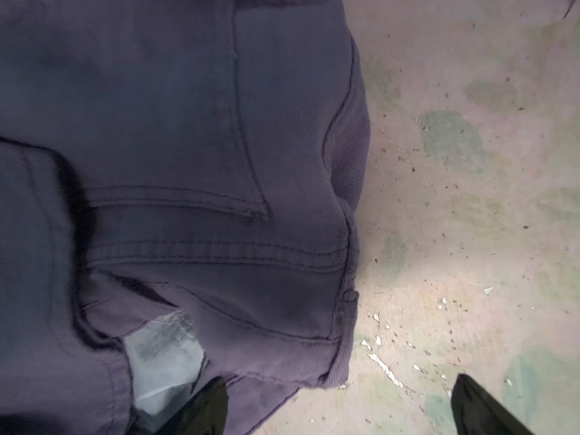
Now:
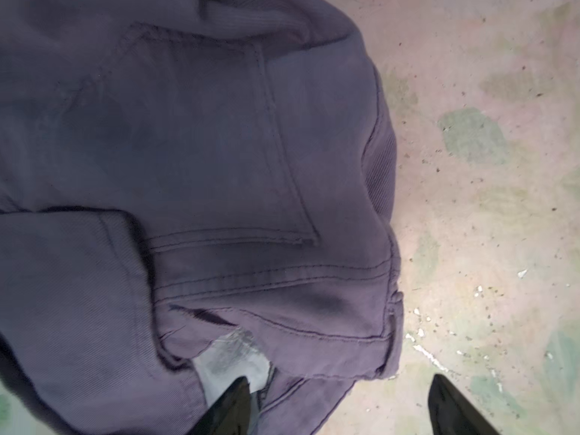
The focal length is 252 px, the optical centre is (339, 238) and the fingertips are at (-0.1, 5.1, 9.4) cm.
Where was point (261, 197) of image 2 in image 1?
[207, 153]
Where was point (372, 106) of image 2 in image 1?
[344, 78]
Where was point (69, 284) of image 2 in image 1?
out of view
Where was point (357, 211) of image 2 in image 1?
[312, 185]
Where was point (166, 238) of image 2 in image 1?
[103, 191]
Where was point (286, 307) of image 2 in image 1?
[225, 289]
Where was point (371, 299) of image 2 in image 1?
[320, 293]
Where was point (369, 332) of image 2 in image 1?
[315, 332]
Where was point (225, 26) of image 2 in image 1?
out of view
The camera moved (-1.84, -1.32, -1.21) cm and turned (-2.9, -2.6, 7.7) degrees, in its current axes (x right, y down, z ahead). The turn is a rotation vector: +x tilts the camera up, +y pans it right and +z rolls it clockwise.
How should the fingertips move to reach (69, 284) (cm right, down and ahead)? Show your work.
Same point in image 1: out of view, so can't triangulate
Estimated depth ≈ 15.3 cm
Right of the camera ≈ -16.4 cm
Down from the camera ≈ 2.5 cm
From the fingertips = (right, down, depth) - fingertips = (-16.4, 2.5, 15.3) - (-0.1, 5.1, 9.4) = (-16.3, -2.6, 5.9) cm
Between the fingers? no
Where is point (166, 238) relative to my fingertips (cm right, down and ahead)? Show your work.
Same point in image 1: (103, 191)
Lens distortion: small
Corrected for the turn = (103, 191) rotated by (2.9, 2.6, -7.7) degrees = (117, 210)
Disparity in x = 117 - 166 = -49 px
Pixels from centre = 117 - 339 = -222 px
Depth = (focal length * move right - pixels from centre * move ahead) / disparity = (252 * (-1.84) - (-222) * (-1.21)) / (-49) = (-463.68 - 268.62) / (-49) = -732.3 / (-49) = 14.9 cm
Right of the camera = (x - centre x) * depth / focal length = (166 - 339) * 14.9 / 252 = -10.2 cm
Down from the camera = (y - centre y) * depth / focal length = (238 - 238) * 14.9 / 252 = 0.0 cm
From the fingertips = (right, down, depth) - fingertips = (-10.2, 0.0, 14.9) - (-0.1, 5.1, 9.4) = (-10.1, -5.1, 5.5) cm
Between the fingers? no
